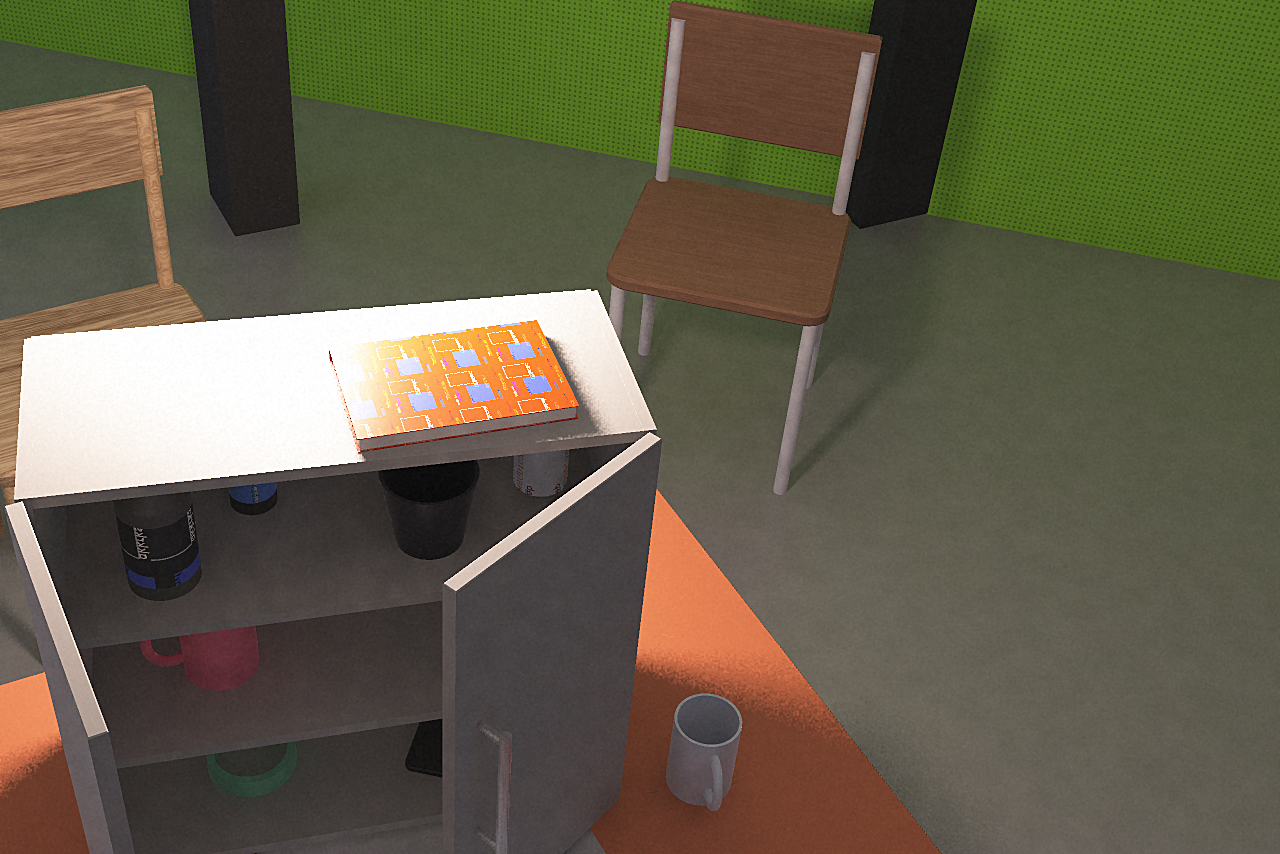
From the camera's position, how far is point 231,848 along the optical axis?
152.0cm

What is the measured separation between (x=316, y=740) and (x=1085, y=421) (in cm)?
229.4

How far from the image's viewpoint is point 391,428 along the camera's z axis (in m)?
1.258

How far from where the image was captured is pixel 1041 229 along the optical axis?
4053 millimetres

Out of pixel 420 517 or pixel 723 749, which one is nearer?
pixel 420 517

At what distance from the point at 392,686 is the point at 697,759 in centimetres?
32.8

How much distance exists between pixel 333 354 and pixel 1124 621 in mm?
2078

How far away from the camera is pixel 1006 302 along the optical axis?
149.57 inches

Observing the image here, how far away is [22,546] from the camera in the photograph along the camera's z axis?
3.737ft

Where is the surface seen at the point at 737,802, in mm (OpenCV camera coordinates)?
(105, 404, 1629)

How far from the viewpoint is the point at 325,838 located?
1.546 metres

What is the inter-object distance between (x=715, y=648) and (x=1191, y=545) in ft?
5.612

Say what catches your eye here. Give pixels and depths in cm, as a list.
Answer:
- mug (699,762): 157.7 cm
- book (450,385): 130.8 cm

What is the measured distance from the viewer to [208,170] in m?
3.827

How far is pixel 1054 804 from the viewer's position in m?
2.598

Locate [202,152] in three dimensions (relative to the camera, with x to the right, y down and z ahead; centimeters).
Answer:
(-116.7, -73.2, 404.3)

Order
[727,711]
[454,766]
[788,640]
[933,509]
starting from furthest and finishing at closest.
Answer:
[933,509] > [788,640] > [727,711] > [454,766]

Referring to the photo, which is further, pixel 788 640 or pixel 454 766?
pixel 788 640
